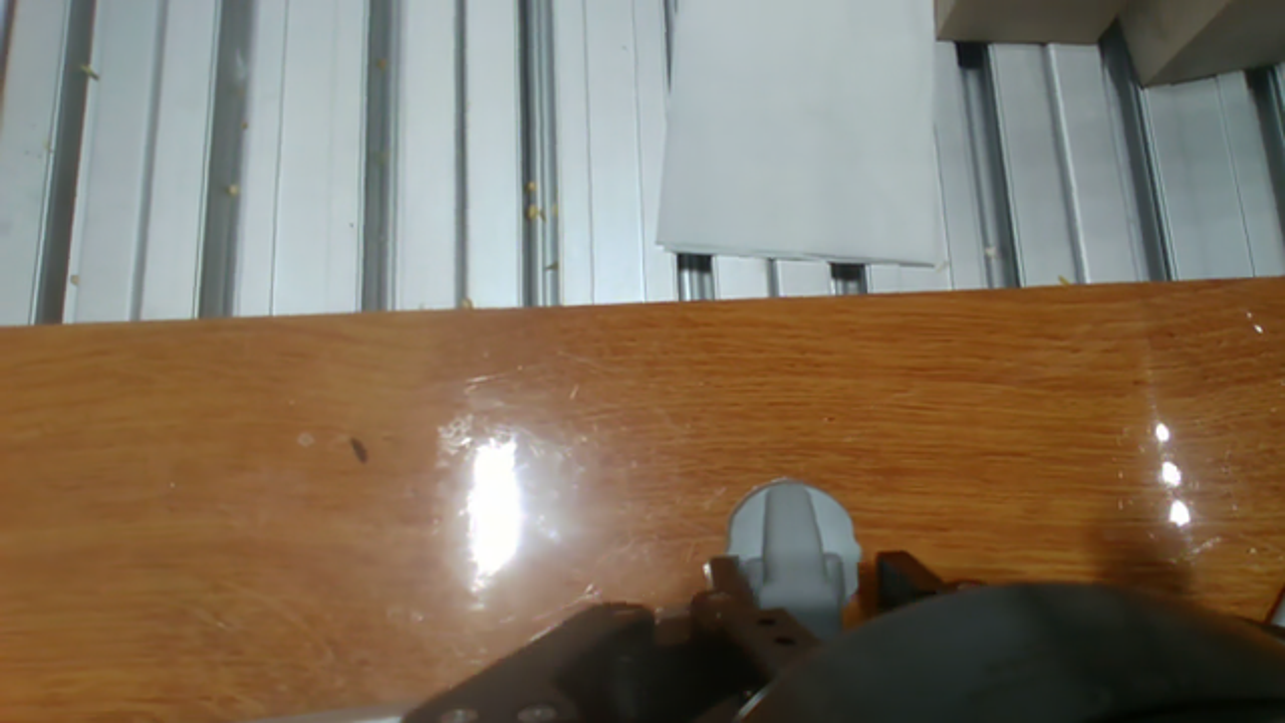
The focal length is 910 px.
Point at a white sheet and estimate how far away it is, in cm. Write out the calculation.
Pixel: (806, 121)
Opposite edges: (667, 133), (932, 133)
Apparent span = 932 - 667 = 265 px
Real span ≈ 8.1 cm
Distance = focal length · real span / apparent span = 910 · 8.1 / 265 = 27.8 cm
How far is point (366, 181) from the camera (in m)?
0.267
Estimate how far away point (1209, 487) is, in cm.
25.4
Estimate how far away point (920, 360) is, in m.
0.259
